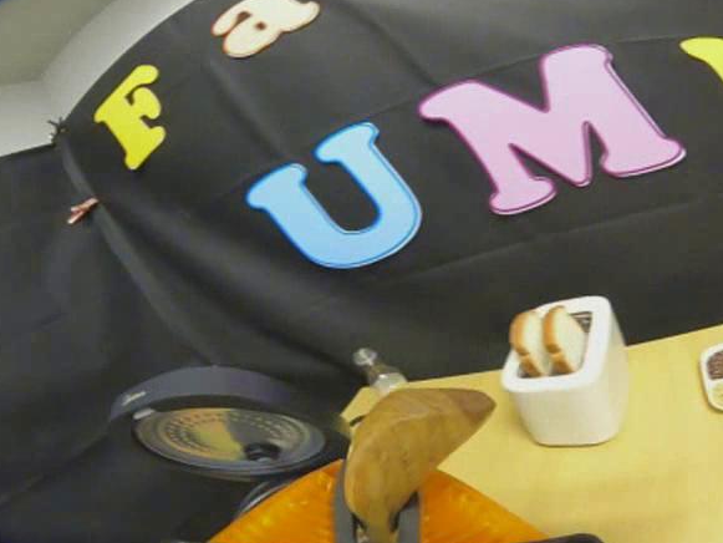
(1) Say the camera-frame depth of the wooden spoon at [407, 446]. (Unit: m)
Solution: 0.097
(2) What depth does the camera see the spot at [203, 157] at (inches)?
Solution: 27.7
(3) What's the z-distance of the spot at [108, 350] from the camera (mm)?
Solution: 892
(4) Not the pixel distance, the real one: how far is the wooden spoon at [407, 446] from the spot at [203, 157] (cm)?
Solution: 77.5
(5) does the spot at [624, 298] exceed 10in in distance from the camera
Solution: yes
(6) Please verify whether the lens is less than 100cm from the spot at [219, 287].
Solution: yes
